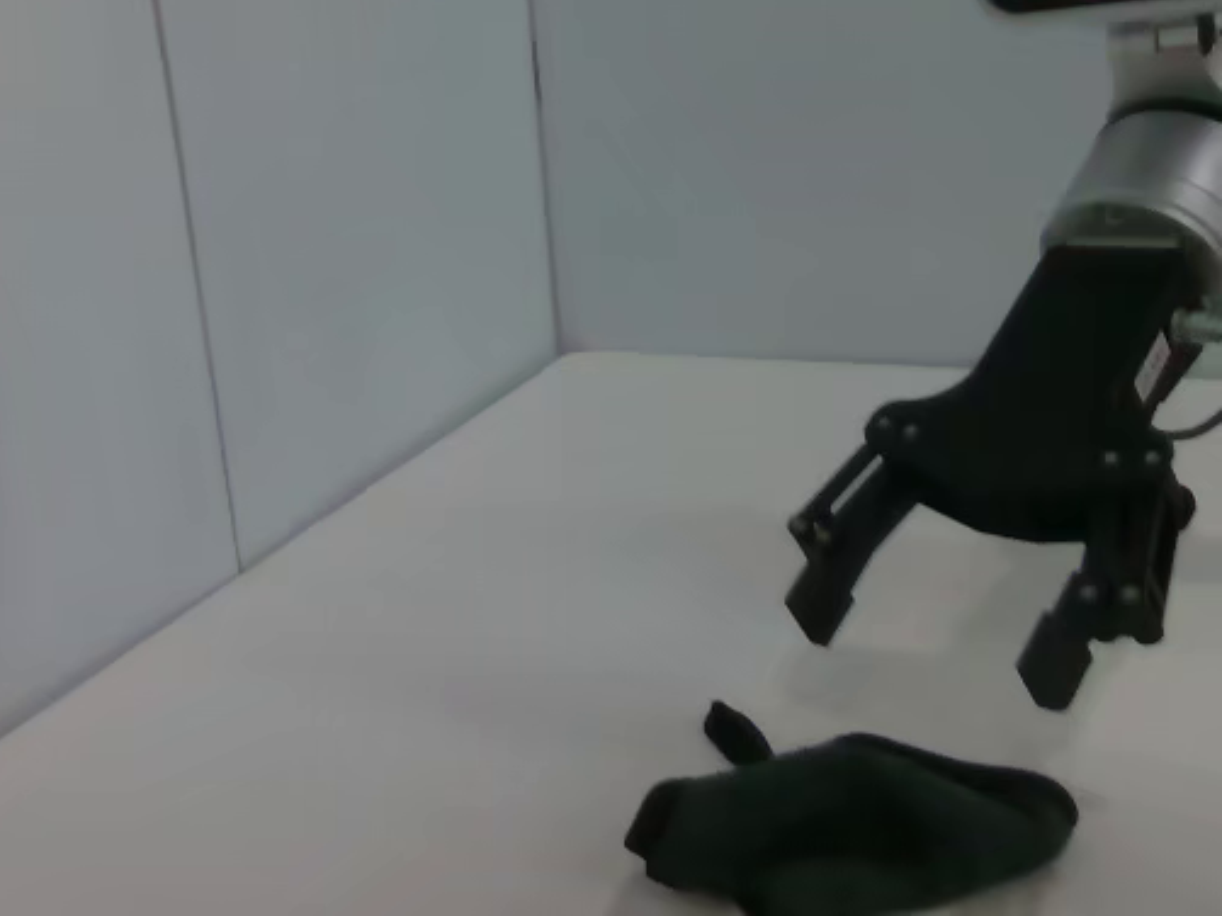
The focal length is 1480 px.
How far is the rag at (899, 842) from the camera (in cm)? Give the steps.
Actual size ≈ 12.2 cm
Edge pixels: (649, 791), (1037, 871)
Size in the image = √((1037 − 649)² + (871 − 791)²) = 396 px
Distance from the camera = focal length × actual size / size in the image = 1480 × 12.2 / 396 = 45.6 cm
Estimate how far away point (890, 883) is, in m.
0.448
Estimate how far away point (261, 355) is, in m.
0.737
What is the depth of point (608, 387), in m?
0.968
